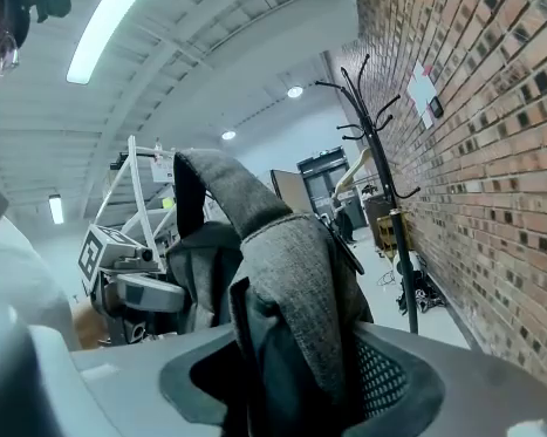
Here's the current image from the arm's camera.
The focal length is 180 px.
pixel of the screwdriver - No screwdriver in view.
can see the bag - Y.
